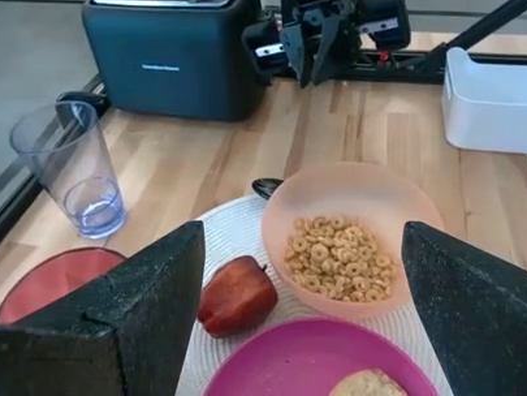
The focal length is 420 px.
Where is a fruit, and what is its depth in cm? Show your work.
Location: (238, 302)
Endpoints: (218, 270), (250, 328)
Size in pixels = sqrt((250 - 218)^2 + (328 - 270)^2) = 66 px
Physical size: about 5.8 cm
Distance from the camera = focal length * physical size / size in pixels = 420 * 5.8 / 66 = 36.9 cm
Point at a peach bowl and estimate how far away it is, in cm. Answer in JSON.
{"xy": [359, 192], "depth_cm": 48.4}
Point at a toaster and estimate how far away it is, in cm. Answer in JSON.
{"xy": [165, 22], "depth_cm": 54.0}
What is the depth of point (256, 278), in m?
0.377
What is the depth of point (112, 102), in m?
0.656
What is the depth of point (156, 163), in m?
0.588
